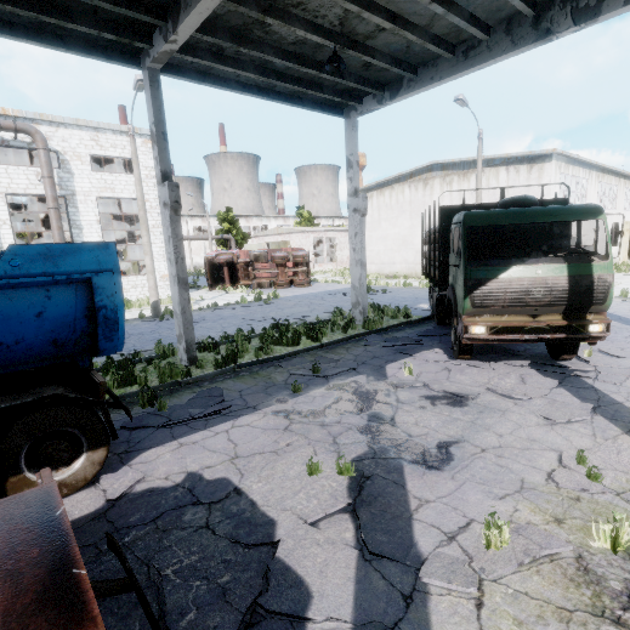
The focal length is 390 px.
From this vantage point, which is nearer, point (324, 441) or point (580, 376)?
point (324, 441)

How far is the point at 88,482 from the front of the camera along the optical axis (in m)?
5.33

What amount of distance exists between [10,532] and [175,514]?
2.88m

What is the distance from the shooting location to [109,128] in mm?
25160

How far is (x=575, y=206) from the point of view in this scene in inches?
316

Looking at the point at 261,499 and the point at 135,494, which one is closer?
the point at 261,499

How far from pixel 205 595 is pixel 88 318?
370cm

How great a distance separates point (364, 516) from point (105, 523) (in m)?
3.06

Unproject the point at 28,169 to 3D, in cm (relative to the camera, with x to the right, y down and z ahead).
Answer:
(-1638, -830, 2305)

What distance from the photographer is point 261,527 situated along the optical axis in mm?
4319

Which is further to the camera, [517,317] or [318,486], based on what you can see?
[517,317]

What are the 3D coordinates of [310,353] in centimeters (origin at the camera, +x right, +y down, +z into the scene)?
(-13, 117, 1146)

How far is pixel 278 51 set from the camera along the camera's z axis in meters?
10.2

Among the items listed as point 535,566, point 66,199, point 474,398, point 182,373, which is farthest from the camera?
point 66,199

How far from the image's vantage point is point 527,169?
2486 centimetres

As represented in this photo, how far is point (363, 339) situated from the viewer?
12.8 m

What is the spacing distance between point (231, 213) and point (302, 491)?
179ft

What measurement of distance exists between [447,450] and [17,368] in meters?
6.07

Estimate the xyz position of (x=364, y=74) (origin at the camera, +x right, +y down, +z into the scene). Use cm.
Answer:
(154, -734, 1205)

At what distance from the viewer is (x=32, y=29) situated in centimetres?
872

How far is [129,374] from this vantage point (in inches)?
371

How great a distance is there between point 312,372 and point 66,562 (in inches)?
306

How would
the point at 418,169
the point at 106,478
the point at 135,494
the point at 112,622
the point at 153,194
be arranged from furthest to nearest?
1. the point at 418,169
2. the point at 153,194
3. the point at 106,478
4. the point at 135,494
5. the point at 112,622
